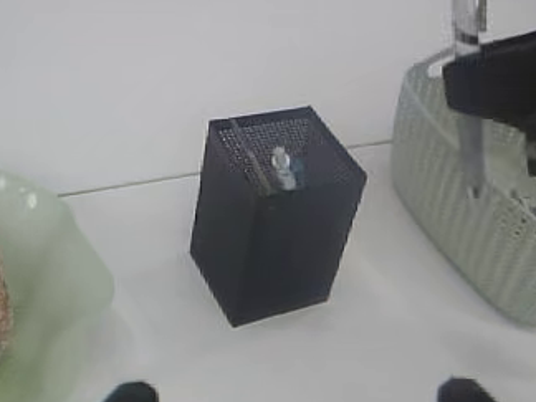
How wide should I open the fingers to get around the black pen holder (m)?
0.095 m
From this vantage point, how far off is the black pen holder (m)?
0.443 m
